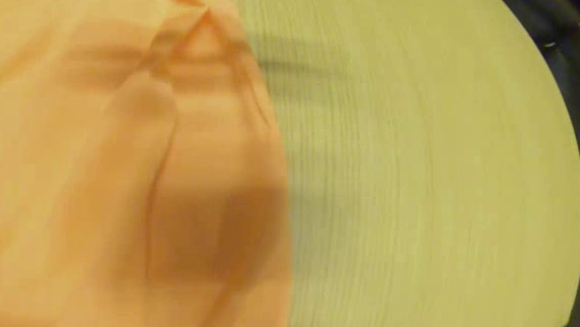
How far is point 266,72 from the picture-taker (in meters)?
0.14

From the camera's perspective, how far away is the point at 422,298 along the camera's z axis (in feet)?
0.46

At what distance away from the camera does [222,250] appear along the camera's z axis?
4.39 inches

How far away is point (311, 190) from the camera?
130 millimetres

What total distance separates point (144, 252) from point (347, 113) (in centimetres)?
10.9

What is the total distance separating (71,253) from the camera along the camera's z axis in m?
0.09

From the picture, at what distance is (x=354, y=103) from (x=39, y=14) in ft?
0.50

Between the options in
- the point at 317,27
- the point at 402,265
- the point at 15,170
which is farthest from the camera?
the point at 317,27

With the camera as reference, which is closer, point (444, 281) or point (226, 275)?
point (226, 275)

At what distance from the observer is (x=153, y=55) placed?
11.8 cm

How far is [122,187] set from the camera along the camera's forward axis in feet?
0.33

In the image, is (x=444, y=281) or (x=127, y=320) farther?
(x=444, y=281)

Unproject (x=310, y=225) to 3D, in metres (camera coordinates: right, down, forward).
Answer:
(0.009, 0.027, 0.126)

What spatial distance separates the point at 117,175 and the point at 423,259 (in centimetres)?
14.2

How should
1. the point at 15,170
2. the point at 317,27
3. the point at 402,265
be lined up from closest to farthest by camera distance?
the point at 15,170 < the point at 402,265 < the point at 317,27

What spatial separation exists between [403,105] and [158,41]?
0.12m

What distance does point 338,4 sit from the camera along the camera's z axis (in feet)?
0.57

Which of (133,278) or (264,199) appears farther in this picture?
(264,199)

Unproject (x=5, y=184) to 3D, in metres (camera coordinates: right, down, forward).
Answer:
(-0.101, 0.003, 0.084)

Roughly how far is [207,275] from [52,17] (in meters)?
0.15

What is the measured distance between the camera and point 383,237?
0.453 feet

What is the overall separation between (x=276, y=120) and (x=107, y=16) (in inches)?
3.52

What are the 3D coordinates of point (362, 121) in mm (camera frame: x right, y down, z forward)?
(35, -23, 150)
